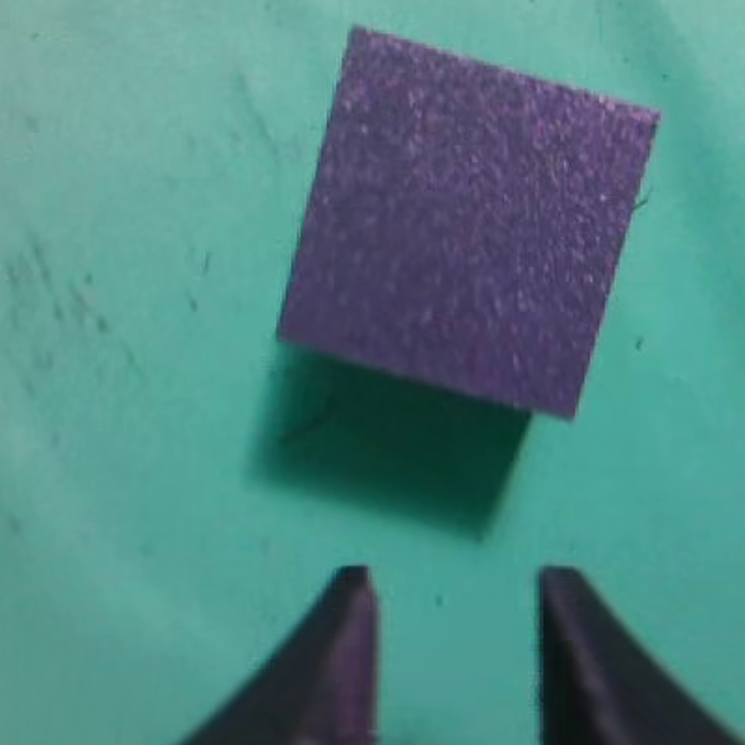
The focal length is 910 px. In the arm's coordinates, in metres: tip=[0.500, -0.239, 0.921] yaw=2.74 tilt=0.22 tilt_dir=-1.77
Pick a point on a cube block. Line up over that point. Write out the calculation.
Cube block: pixel (469, 213)
Spot straight below the gripper: (459, 390)
Gap right in the image ≈ 0.002 m
Gap up in the image ≈ 0.043 m
Image right, in the arm's axes = (cos(yaw), sin(yaw)) = (cos(2.74), sin(2.74)) = (-0.920, 0.391)
Image up, in the arm's axes = (-sin(yaw), cos(yaw)) = (-0.391, -0.920)
Move = gap right × image right + gap up × image up = 0.002 × (-0.920, 0.391) + 0.043 × (-0.391, -0.920) = (-0.019, -0.039) m
Target = tip + move = (0.500, -0.239) + (-0.019, -0.039) = (0.481, -0.278) m
Length of the move = √((-0.019)² + (-0.039)²) = 0.043 m
Lined up already (within 0.02 m)? 0.043 ≥ 0.02, so no
